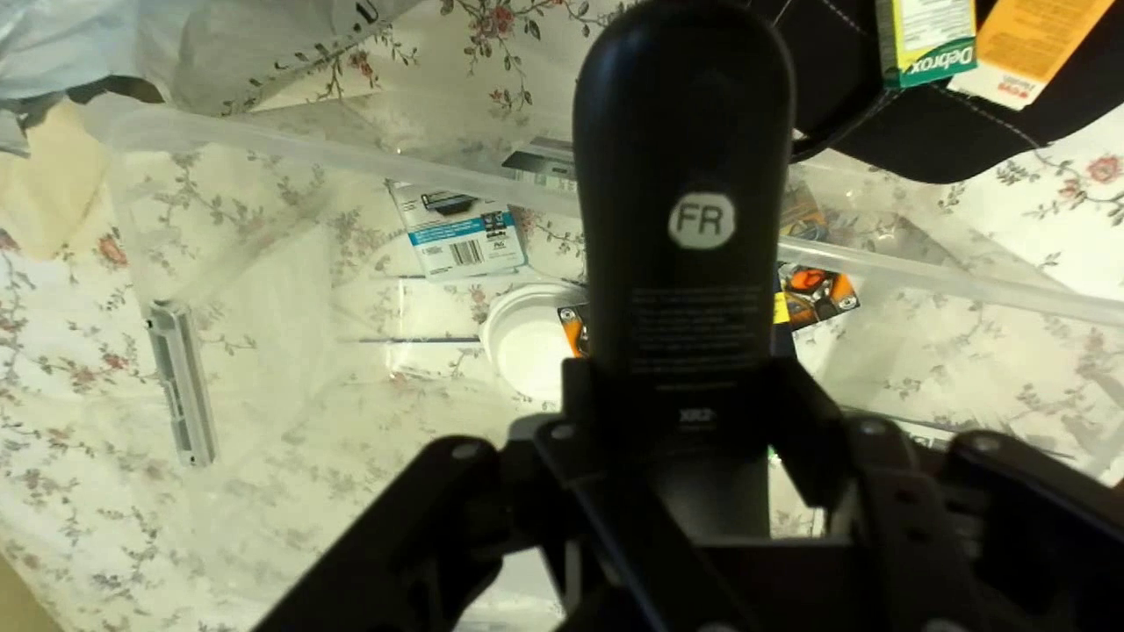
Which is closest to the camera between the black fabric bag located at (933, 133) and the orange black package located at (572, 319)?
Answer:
black fabric bag
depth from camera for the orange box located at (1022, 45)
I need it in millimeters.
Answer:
373
